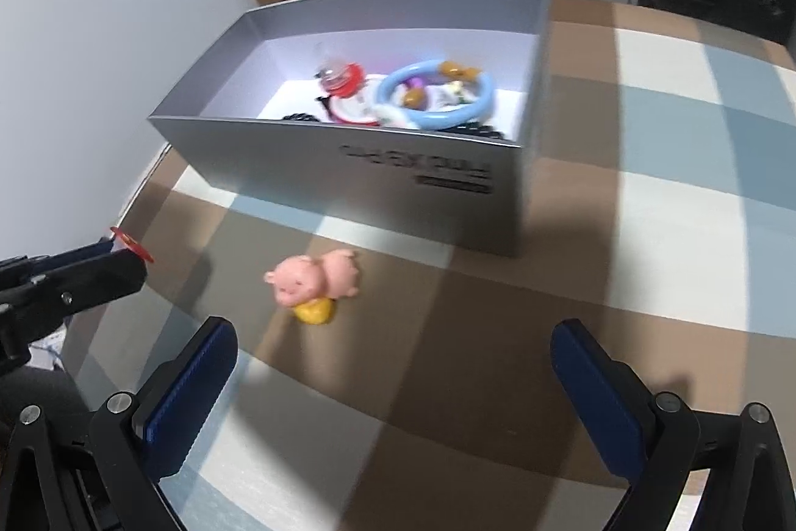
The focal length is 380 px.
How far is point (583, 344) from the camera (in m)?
0.086
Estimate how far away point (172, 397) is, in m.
0.066
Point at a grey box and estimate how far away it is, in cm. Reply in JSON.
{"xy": [434, 185], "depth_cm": 11.5}
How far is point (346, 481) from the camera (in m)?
0.106
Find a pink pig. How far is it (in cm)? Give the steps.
Pixel: (302, 279)
Endpoints: (307, 256), (315, 298)
Apparent span = √((315 − 307)² + (298 − 256)²) = 43 px
True span ≈ 1.5 cm
Depth = focal length × true span / apparent span = 380 × 1.5 / 43 = 13.3 cm
